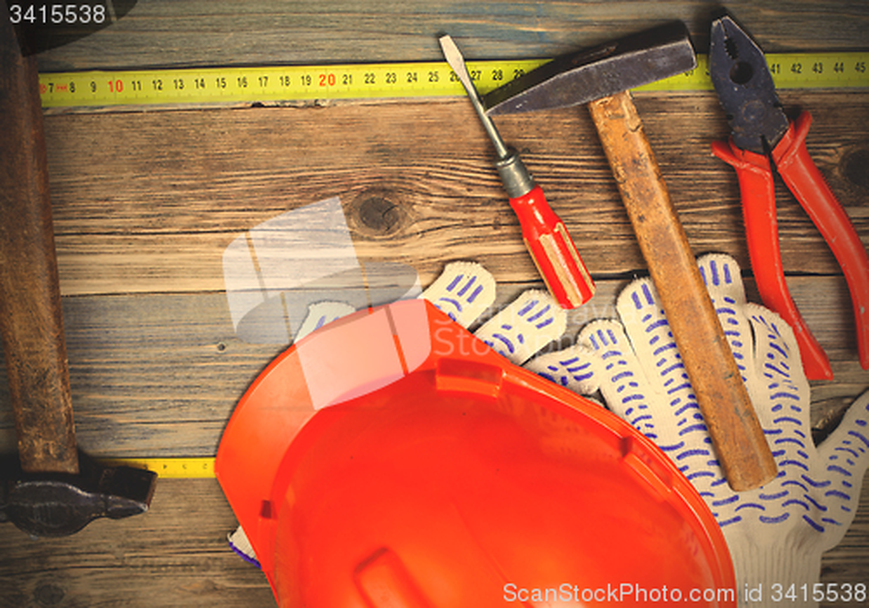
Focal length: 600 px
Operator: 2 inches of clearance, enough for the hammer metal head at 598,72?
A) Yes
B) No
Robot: A
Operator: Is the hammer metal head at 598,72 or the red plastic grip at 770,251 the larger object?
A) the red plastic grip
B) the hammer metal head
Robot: A
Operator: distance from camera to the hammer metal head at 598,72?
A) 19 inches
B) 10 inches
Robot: B
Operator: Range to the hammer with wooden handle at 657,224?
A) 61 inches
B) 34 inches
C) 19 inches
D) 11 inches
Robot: D
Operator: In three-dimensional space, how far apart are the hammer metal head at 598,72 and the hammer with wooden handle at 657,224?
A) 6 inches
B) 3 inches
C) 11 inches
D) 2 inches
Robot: B
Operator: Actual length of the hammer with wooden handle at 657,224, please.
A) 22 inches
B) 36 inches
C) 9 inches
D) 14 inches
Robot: C
